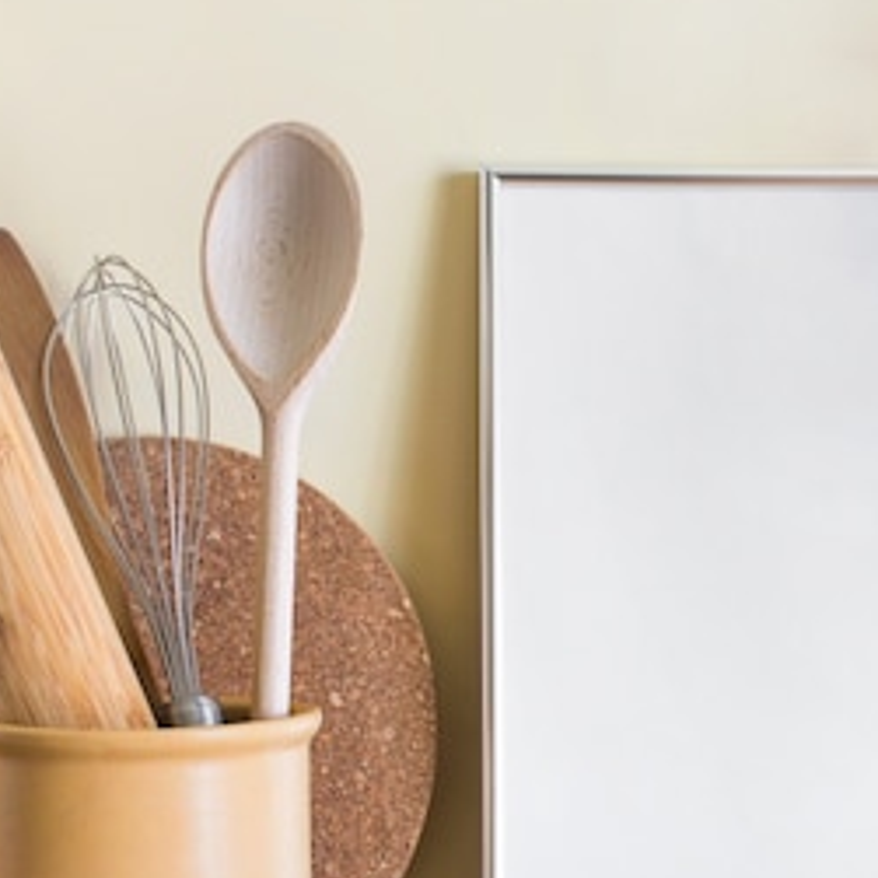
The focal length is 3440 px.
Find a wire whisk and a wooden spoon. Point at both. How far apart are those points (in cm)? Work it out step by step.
Wire whisk: pixel (141, 456), depth ≈ 123.8 cm
Wooden spoon: pixel (281, 327), depth ≈ 117.5 cm
Difference in the image plane ≈ 7.2 cm
Depth difference = 123.8 − 117.5 = 6.3 cm
Total distance = √(difference in the image plane² + depth difference²) = √(7.2² + 6.3²) = 9.6 cm
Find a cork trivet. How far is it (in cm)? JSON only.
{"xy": [330, 676], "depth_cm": 122.9}
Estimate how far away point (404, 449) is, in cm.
125.3
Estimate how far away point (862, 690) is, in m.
1.237
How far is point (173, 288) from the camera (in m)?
1.246
